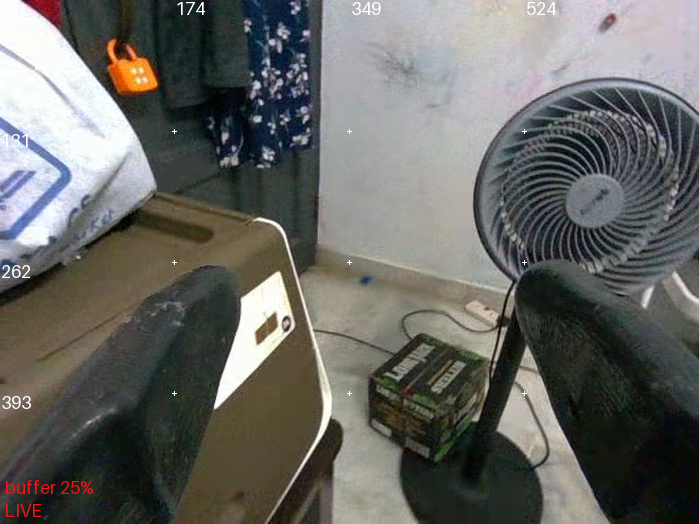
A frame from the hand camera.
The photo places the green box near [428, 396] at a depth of 89.8 centimetres.
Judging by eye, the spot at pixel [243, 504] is 30.3 centimetres from the camera.
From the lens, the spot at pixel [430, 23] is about 113.4 centimetres away.
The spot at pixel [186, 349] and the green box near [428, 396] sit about 88.6 centimetres from each other.
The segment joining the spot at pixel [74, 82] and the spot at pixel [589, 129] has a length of 49.8 centimetres.
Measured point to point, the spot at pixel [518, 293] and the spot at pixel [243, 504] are 27.8 centimetres apart.
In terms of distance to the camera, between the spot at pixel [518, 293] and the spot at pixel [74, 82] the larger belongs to the spot at pixel [74, 82].
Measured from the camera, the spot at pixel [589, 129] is 49.6 centimetres away.
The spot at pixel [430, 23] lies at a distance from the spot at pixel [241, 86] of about 59.7 centimetres.
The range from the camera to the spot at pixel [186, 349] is 7.0 centimetres.
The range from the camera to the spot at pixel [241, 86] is 80.8 centimetres.
